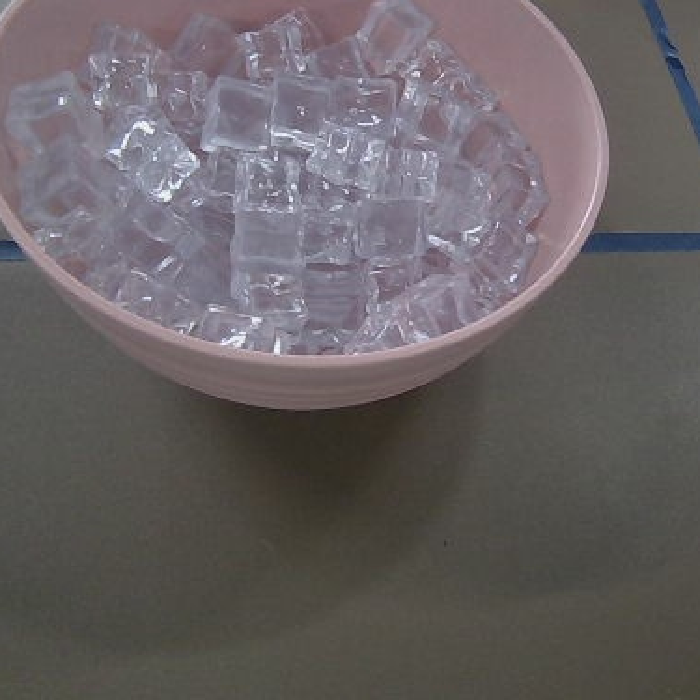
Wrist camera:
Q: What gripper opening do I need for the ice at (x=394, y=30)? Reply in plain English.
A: Something like 3 centimetres.
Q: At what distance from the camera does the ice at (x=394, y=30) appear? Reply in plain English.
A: Approximately 34 centimetres.
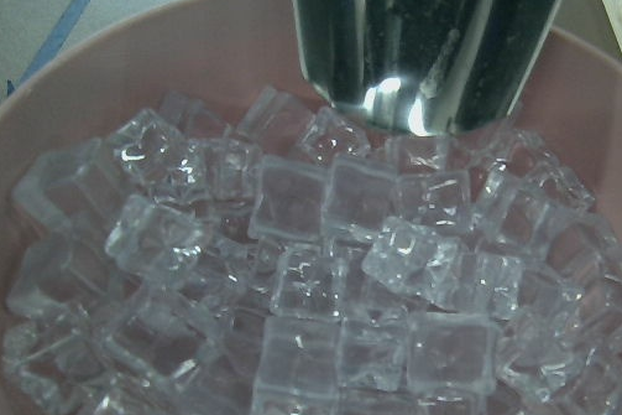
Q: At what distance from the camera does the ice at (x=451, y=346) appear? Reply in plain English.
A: Approximately 17 centimetres.
